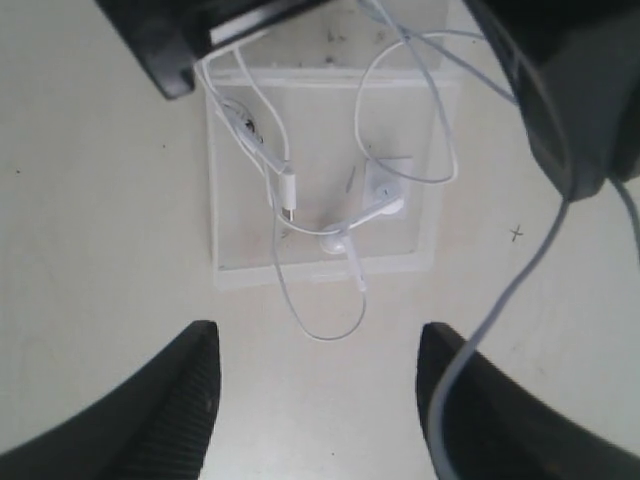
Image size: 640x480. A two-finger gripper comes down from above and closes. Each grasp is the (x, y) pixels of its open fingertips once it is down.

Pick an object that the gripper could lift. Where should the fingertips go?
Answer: [[308, 256], [375, 247]]

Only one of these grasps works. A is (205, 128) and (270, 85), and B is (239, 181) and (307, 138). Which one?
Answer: B

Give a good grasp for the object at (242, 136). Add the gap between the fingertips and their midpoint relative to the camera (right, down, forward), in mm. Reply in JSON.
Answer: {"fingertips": [[243, 181], [304, 140]], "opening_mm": 32, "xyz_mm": [-20, -26, 220]}

